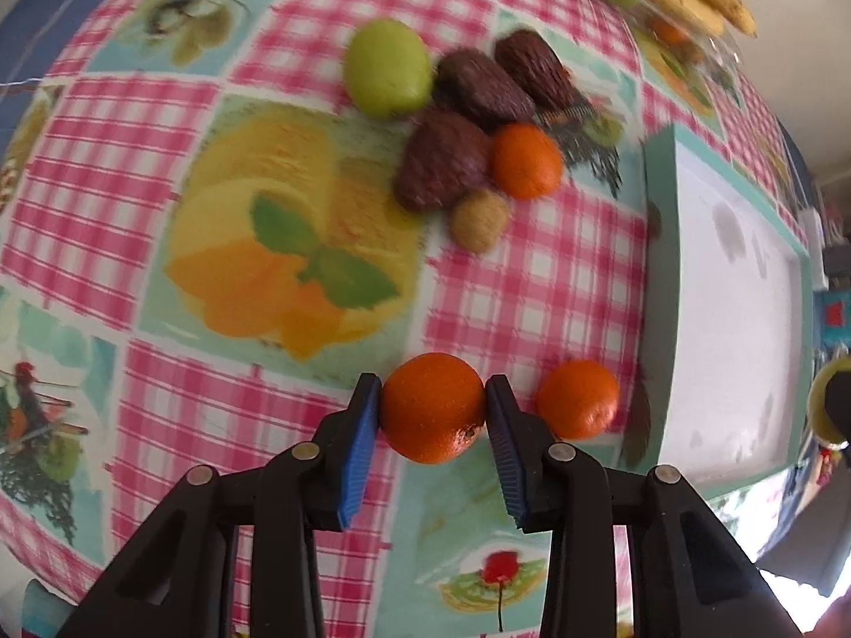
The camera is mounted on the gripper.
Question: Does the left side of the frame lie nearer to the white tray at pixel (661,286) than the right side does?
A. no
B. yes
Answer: A. no

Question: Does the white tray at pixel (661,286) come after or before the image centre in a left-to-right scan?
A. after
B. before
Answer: A. after

